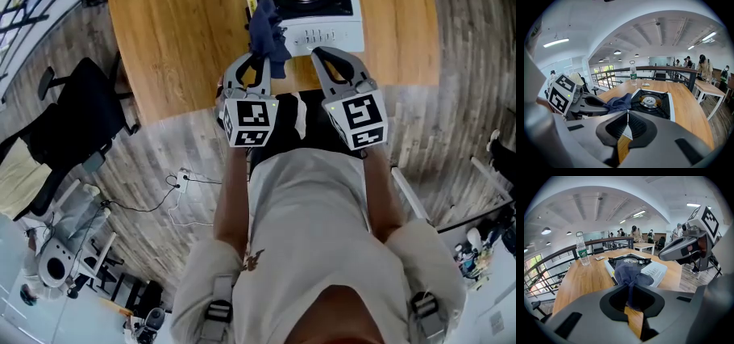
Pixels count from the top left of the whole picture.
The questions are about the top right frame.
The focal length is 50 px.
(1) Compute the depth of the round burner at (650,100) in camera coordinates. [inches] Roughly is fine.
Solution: Around 10 in.
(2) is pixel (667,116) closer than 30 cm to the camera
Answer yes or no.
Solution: Yes.
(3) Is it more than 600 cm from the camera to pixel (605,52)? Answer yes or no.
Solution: No.
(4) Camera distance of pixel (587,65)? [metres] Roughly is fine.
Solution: Around 2.52 m.
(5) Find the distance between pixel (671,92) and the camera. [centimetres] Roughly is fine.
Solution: Around 42 cm.
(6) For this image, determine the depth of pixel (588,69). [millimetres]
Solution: Around 2670 mm.
